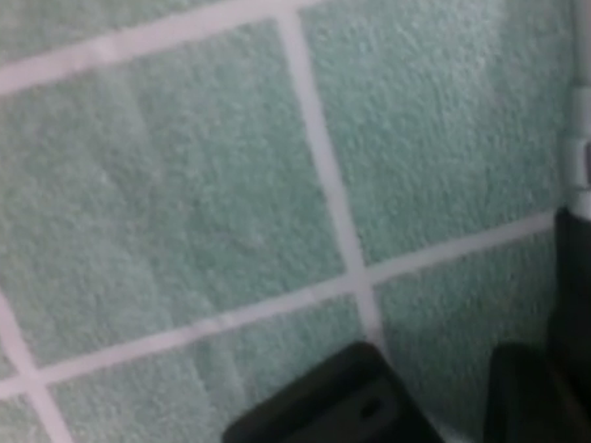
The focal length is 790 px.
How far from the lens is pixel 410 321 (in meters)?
0.115

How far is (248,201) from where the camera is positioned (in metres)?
0.108

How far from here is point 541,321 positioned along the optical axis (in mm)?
116

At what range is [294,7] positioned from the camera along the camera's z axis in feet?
0.331

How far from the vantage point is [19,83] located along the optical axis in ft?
0.332

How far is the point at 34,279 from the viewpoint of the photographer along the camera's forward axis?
0.109 metres

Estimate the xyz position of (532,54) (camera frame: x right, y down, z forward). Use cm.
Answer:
(3.1, -2.2, 10.5)

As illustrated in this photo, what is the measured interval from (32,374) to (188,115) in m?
0.043

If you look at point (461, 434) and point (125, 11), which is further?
point (461, 434)

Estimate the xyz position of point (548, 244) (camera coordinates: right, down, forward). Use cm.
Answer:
(3.6, 0.3, 11.3)

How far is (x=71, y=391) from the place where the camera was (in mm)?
114

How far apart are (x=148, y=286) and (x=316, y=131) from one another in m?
0.031

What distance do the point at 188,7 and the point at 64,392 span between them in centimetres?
5.6

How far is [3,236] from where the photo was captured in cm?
10.7

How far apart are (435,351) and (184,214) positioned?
0.138 feet

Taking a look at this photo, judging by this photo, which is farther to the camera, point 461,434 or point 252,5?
point 461,434
